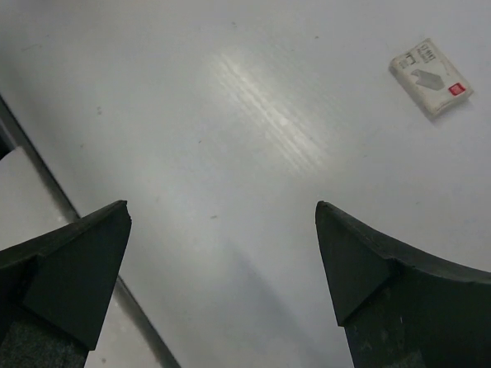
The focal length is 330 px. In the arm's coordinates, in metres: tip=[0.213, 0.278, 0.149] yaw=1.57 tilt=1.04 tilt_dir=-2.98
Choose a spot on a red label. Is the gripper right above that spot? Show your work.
Red label: at (456, 89)
Going straight down, the gripper lands at: (270, 212)
Error right in the picture ≈ 0.140 m
Error up in the picture ≈ 0.087 m
Picture right, in the arm's axes = (cos(yaw), sin(yaw)) = (cos(1.57), sin(1.57)) = (0.001, 1.000)
Picture up, in the arm's axes = (-sin(yaw), cos(yaw)) = (-1.000, 0.001)
Move = error right × picture right + error up × picture up = 0.140 × (0.001, 1.000) + 0.087 × (-1.000, 0.001) = (-0.087, 0.140) m
New position = tip + move = (0.213, 0.278) + (-0.087, 0.140) = (0.126, 0.418) m
Distance to move = √((-0.087)² + 0.140²) = 0.165 m
Lined up (within 0.02 m)? 0.165 ≥ 0.02, so no
